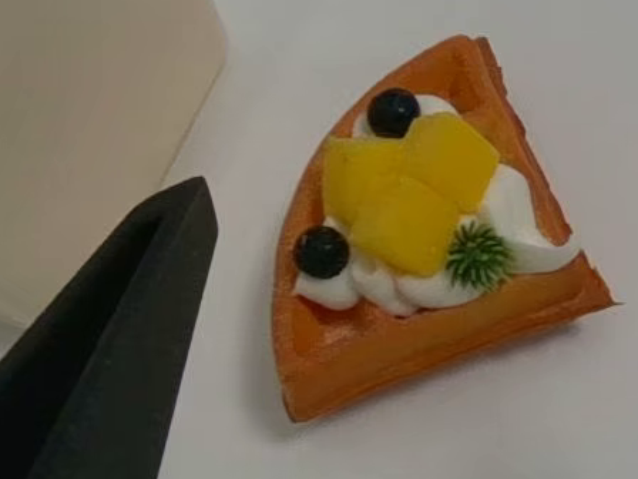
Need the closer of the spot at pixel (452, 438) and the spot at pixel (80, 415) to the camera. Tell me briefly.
The spot at pixel (80, 415), it seems.

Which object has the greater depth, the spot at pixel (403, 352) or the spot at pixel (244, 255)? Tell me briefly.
It's the spot at pixel (244, 255).

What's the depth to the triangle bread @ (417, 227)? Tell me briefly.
Around 21.7 centimeters.

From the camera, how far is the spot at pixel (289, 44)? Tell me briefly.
The depth is 30.9 centimeters.

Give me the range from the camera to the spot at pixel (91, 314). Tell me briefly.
Somewhere near 10.1 centimeters.

